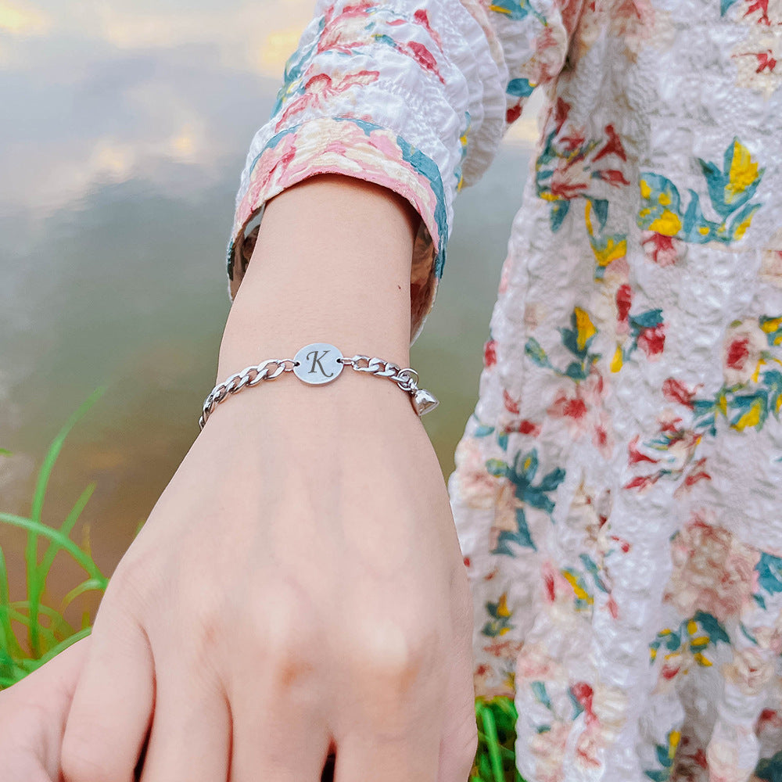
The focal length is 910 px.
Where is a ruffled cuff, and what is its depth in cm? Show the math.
Pixel: (359, 163)
Edges: (254, 160), (446, 223)
Size in the image = √((446 - 254)² + (223 - 160)²) = 202 px
Real size ≈ 6.2 cm
Depth = focal length × real size / size in the image = 910 × 6.2 / 202 = 27.9 cm
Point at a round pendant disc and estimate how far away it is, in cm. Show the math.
Pixel: (317, 364)
Edges: (293, 368), (342, 356)
Size in the image = √((342 - 293)² + (368 - 356)²) = 50 px
Real size ≈ 1.4 cm
Depth = focal length × real size / size in the image = 910 × 1.4 / 50 = 25.5 cm
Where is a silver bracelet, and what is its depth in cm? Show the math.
Pixel: (321, 373)
Edges: (213, 389), (417, 373)
Size in the image = √((417 - 213)² + (389 - 373)²) = 205 px
Real size ≈ 5.6 cm
Depth = focal length × real size / size in the image = 910 × 5.6 / 205 = 24.9 cm
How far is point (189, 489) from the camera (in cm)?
24.2
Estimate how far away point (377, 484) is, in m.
0.237
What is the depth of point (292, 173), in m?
0.272
